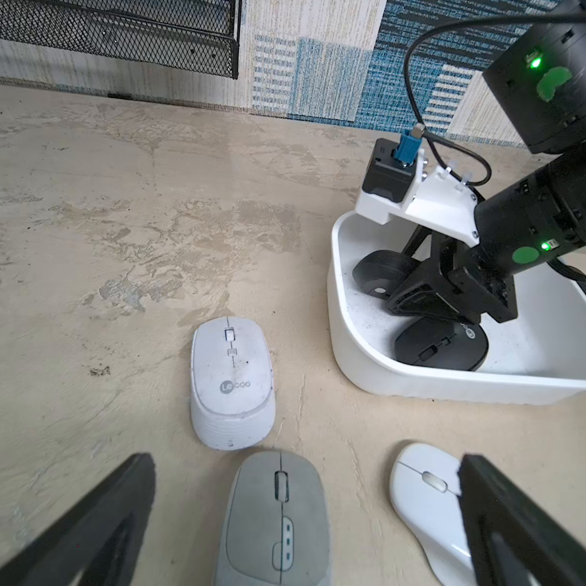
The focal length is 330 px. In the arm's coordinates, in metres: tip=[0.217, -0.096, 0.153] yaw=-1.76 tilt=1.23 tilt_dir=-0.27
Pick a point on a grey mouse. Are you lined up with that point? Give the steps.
Grey mouse: at (278, 522)
Spot straight below the gripper: (268, 534)
Gap right in the image ≈ 0.005 m
Gap up in the image ≈ 0.006 m
Image right, in the arm's axes = (cos(yaw), sin(yaw)) = (cos(-1.76), sin(-1.76)) = (-0.188, -0.982)
Image up, in the arm's axes = (-sin(yaw), cos(yaw)) = (0.982, -0.188)
Move = gap right × image right + gap up × image up = 0.005 × (-0.188, -0.982) + 0.006 × (0.982, -0.188) = (0.005, -0.006) m
Target = tip + move = (0.217, -0.096) + (0.005, -0.006) = (0.222, -0.102) m
Distance to move = √(0.005² + (-0.006)²) = 0.008 m
Lined up (within 0.02 m)? 0.008 < 0.02, so yes
